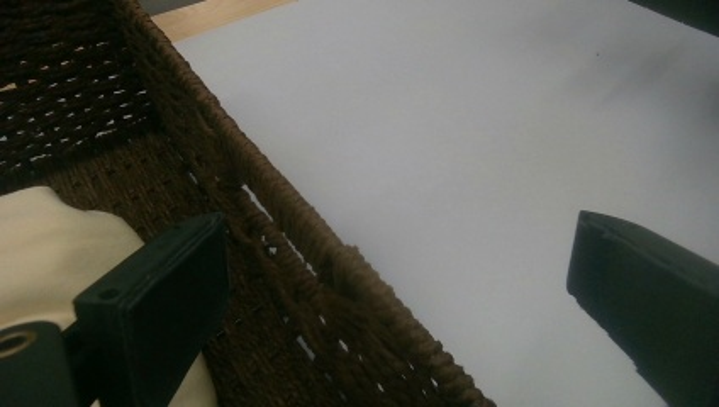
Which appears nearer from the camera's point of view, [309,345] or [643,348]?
[643,348]

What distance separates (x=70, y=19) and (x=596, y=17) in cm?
56.5

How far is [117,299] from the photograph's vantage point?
0.058m

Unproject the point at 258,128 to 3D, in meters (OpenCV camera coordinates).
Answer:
(-0.085, -0.063, 0.308)

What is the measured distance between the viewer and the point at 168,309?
0.221 feet

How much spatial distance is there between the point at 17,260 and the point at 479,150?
0.299 metres

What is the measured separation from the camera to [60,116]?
0.808 ft

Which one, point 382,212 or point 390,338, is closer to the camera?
point 390,338

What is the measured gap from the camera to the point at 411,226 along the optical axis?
0.264 metres

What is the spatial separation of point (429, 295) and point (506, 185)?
0.393 ft

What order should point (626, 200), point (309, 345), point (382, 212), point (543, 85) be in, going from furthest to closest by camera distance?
point (543, 85)
point (626, 200)
point (382, 212)
point (309, 345)

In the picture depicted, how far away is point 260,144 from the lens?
0.975 feet

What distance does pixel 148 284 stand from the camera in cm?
6.3

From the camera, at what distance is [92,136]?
10.58 inches

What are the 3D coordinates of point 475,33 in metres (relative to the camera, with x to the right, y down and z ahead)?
(0.136, -0.200, 0.430)

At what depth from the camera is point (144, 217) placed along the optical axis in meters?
0.244

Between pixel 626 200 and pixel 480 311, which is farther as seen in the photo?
pixel 626 200

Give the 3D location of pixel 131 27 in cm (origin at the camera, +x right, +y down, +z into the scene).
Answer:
(-12.6, -9.7, 20.1)

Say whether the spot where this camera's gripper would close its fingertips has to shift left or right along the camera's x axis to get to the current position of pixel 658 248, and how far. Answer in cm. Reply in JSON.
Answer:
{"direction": "right", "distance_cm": 4.3}

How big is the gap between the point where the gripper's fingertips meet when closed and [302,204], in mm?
37

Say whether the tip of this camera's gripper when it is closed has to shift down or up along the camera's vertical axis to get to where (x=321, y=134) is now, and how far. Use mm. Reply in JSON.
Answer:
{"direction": "up", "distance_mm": 65}

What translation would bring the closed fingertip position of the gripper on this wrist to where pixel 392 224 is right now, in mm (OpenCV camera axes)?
(14, 7, 150)

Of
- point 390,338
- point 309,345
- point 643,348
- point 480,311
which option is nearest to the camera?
point 643,348

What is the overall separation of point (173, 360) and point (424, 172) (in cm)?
24.9

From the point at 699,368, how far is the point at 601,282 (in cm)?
1.9

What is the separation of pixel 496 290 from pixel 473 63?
10.18 inches

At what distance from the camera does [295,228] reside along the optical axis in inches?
5.39
